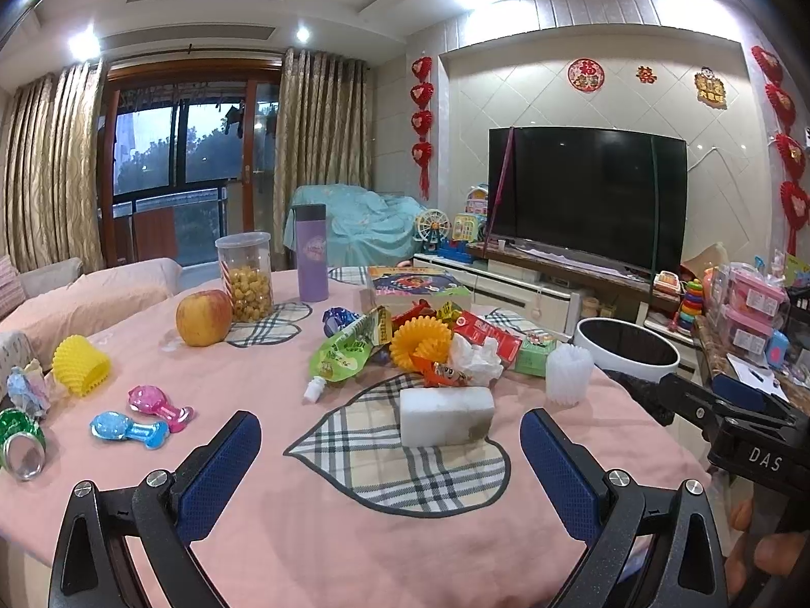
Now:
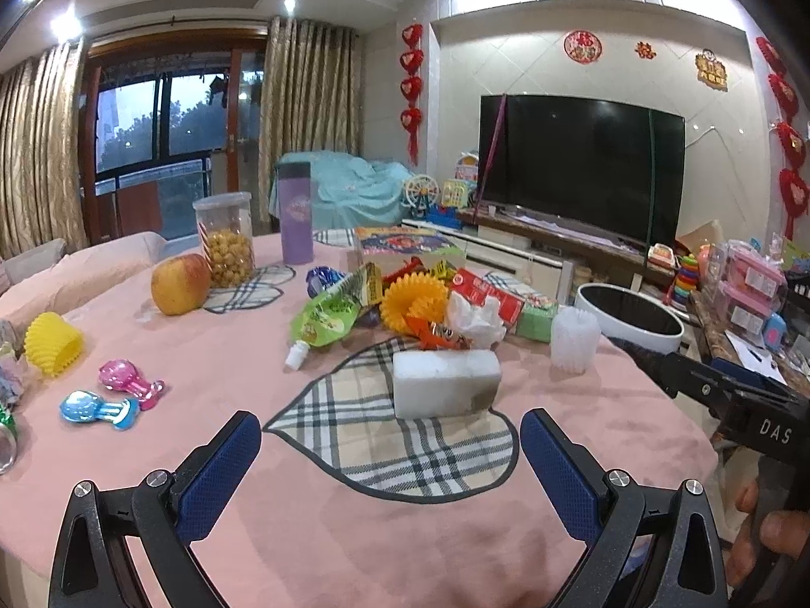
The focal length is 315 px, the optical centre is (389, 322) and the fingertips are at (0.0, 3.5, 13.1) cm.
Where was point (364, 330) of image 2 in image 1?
[375, 367]
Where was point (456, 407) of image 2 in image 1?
[455, 437]
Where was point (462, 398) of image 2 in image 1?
[461, 429]
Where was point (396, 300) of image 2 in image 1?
[404, 341]
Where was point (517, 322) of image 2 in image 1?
[515, 360]
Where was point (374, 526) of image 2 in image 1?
[379, 536]
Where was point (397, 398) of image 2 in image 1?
[403, 429]
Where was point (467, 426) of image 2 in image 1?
[465, 454]
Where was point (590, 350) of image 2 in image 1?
[582, 385]
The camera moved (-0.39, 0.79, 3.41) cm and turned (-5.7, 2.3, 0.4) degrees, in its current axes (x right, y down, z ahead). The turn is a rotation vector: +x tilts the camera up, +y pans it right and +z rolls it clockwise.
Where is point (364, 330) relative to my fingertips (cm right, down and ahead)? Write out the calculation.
In image 1: (375, 367)
Lens distortion: small
Corrected for the turn = (375, 367) rotated by (5.7, -2.3, -0.4) degrees = (363, 336)
Parallax in y = 336 − 330 = 6 px, too small to triangulate
Depth by eye ≈ 34.8 cm
Right of the camera = (x − centre x) × depth ÷ focal length = (364 − 389) × 34.8 ÷ 315 = -2.8 cm
Down from the camera = (y − centre y) × depth ÷ focal length = (330 − 322) × 34.8 ÷ 315 = 0.9 cm
From the fingertips = (right, down, depth) − fingertips = (-2.8, 0.9, 34.8) − (0.0, 3.5, 13.1) = (-2.8, -2.6, 21.7) cm
Would the fingertips close on that exact spot? no
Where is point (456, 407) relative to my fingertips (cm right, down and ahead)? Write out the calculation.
In image 1: (455, 437)
Lens distortion: too large to triangulate
Depth by eye ≈ 22.9 cm
Right of the camera ≈ 5.1 cm
Down from the camera ≈ 6.5 cm
From the fingertips = (right, down, depth) − fingertips = (5.1, 6.5, 22.9) − (0.0, 3.5, 13.1) = (5.1, 3.0, 9.8) cm
Would the fingertips close on that exact spot? no
